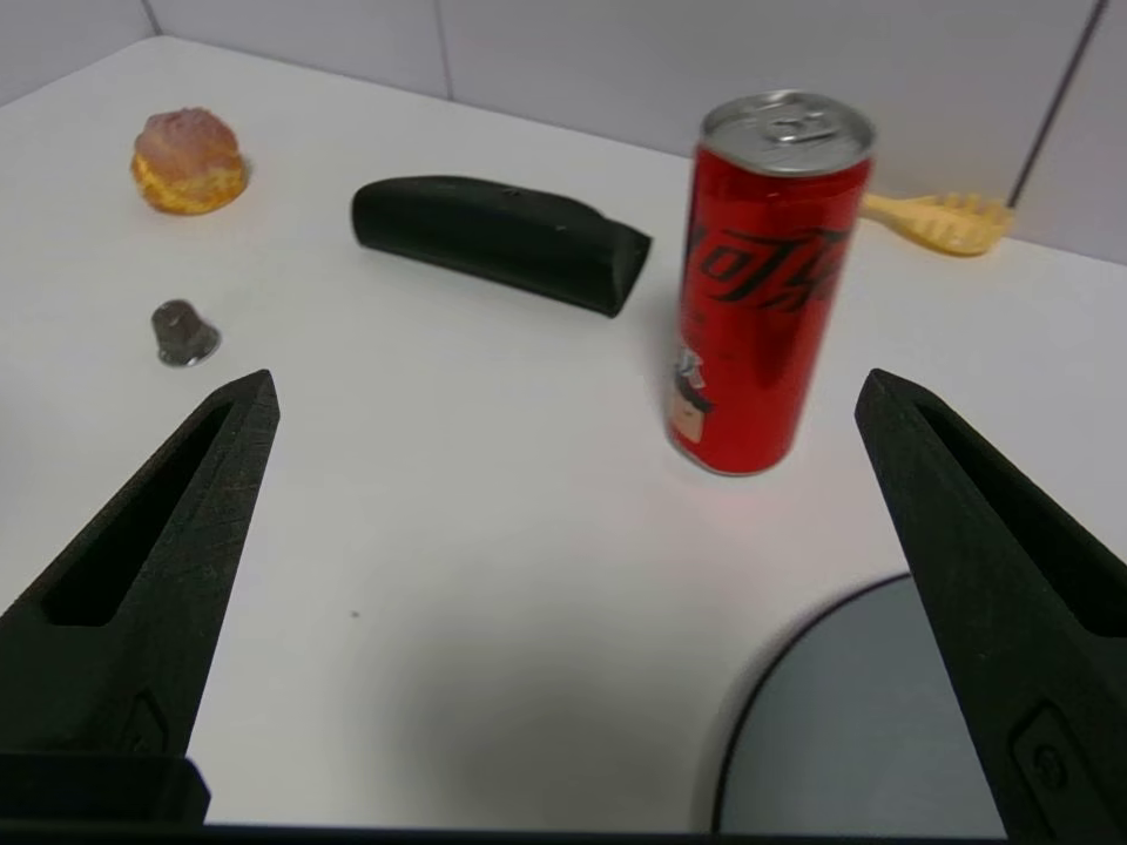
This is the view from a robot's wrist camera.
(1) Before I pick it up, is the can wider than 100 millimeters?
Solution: No
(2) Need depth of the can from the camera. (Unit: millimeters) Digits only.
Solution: 233
